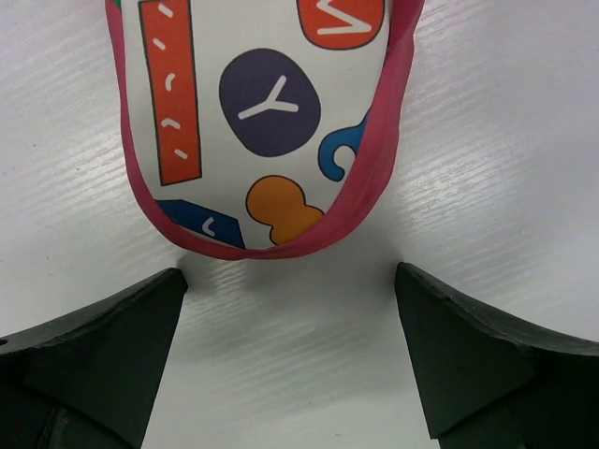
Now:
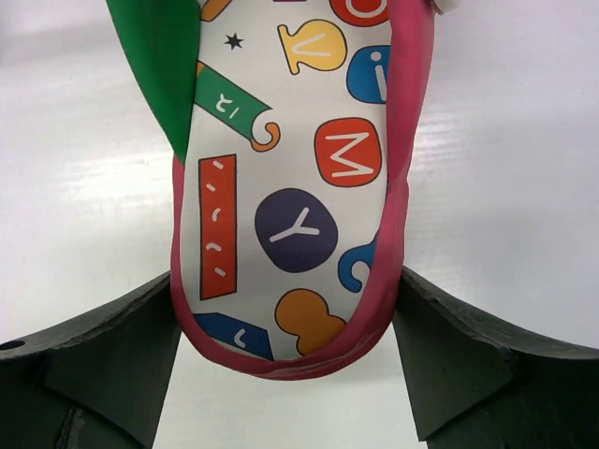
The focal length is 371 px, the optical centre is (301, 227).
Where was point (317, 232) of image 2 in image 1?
moved
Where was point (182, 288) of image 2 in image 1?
moved
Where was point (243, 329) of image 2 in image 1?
moved
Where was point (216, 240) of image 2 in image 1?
moved
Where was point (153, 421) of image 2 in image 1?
on the gripper
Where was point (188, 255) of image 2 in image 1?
moved
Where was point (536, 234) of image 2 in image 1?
out of view
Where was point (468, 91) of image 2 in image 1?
out of view
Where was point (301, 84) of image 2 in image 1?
out of view
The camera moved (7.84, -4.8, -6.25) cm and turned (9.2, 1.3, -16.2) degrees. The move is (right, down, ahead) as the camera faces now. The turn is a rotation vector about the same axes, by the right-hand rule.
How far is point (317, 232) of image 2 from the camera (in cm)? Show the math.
Same point in image 1: it moved, so can't triangulate
Depth: about 10.9 cm
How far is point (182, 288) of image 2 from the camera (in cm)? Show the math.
Same point in image 1: it moved, so can't triangulate
Depth: about 11.3 cm
